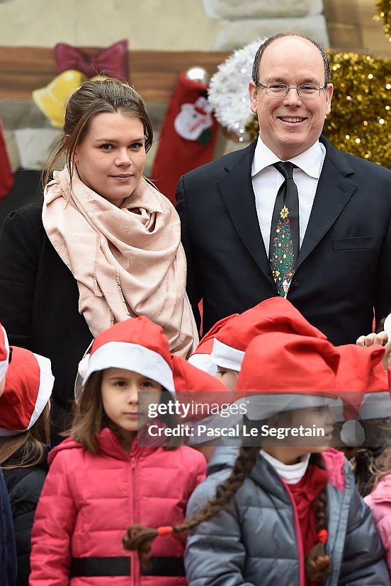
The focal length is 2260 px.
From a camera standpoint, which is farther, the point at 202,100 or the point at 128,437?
the point at 202,100

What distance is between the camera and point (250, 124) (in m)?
11.9

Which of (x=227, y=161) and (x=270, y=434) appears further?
(x=227, y=161)

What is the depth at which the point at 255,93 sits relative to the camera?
7233 millimetres

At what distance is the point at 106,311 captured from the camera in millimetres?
6350

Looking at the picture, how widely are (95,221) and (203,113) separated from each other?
7.06 m

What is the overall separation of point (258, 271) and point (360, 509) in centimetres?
203

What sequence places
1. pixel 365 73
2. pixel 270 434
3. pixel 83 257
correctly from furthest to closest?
1. pixel 365 73
2. pixel 83 257
3. pixel 270 434

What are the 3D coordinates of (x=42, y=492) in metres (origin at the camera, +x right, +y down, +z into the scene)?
(-0.35, 0.46, 5.19)

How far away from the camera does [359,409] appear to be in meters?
5.57

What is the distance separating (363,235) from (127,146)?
35.9 inches

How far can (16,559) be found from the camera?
519 centimetres

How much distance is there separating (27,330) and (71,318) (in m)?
0.14

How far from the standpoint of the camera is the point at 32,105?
1335 centimetres

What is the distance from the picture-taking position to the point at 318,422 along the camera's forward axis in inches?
191

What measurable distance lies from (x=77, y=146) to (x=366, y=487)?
149 cm

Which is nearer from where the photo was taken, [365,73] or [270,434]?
[270,434]

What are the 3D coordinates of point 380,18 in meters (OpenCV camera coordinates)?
(0.95, -1.42, 11.63)

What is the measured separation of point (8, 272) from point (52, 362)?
0.30 m

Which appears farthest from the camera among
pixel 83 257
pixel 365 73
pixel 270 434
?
pixel 365 73

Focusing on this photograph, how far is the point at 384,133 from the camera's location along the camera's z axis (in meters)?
11.5

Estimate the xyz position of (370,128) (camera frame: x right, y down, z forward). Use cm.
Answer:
(89, -84, 1153)

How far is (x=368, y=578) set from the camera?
4888 millimetres
